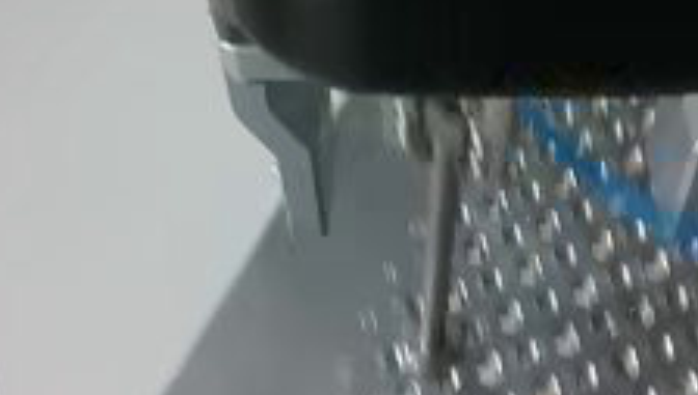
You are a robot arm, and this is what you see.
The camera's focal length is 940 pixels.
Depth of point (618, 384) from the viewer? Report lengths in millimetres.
Roughly 304 millimetres from the viewpoint.
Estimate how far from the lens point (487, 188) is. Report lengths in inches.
The depth is 13.7 inches.
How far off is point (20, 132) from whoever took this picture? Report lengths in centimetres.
37.3 centimetres.
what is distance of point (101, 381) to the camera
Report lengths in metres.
Its depth is about 0.316 metres.
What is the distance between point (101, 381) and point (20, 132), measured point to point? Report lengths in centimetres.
It's about 11.2 centimetres.
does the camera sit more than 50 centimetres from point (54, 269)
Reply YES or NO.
NO
